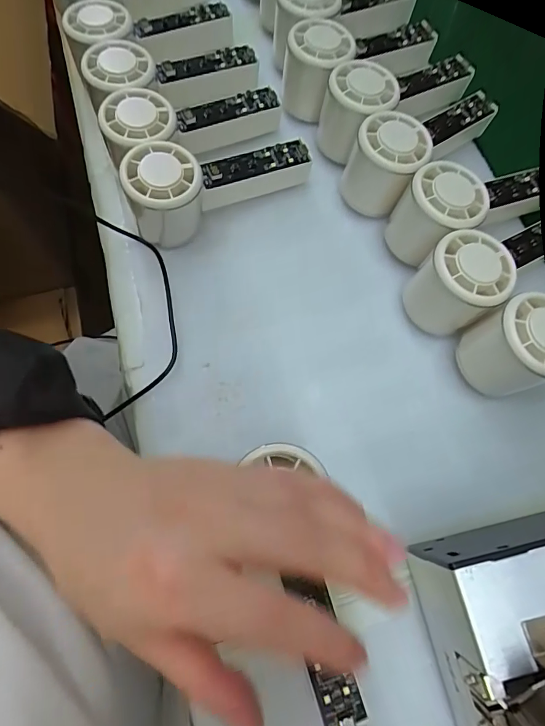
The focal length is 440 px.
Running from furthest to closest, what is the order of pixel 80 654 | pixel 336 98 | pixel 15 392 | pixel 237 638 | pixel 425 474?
1. pixel 336 98
2. pixel 425 474
3. pixel 80 654
4. pixel 15 392
5. pixel 237 638

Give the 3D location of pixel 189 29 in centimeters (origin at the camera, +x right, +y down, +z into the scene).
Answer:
(-7.4, -29.6, 38.6)

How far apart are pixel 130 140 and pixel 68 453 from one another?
23.0 cm

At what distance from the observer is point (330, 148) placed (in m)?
0.37

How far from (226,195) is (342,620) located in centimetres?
30.2

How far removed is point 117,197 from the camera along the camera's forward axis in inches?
14.55

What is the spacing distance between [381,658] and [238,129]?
0.40 m

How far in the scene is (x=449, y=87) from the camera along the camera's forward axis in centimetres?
38.7

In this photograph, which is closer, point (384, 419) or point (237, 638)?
point (237, 638)

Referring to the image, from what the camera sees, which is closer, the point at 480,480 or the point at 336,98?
the point at 480,480

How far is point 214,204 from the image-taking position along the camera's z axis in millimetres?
352

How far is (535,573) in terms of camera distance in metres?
0.20

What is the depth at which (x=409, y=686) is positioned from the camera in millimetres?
256

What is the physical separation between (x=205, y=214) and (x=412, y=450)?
245 millimetres

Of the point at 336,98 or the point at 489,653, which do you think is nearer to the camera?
the point at 489,653

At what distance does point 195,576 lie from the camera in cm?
15.1

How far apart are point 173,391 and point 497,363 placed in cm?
22.3

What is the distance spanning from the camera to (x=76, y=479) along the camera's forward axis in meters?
0.21

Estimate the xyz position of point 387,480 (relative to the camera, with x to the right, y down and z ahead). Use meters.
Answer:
(0.081, 0.083, 0.307)

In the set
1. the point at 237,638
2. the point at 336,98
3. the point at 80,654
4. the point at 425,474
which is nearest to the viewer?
the point at 237,638

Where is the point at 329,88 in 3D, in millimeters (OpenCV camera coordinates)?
(45, -217, 344)

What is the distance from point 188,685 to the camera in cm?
17.4

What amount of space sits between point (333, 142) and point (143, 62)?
6.51 inches
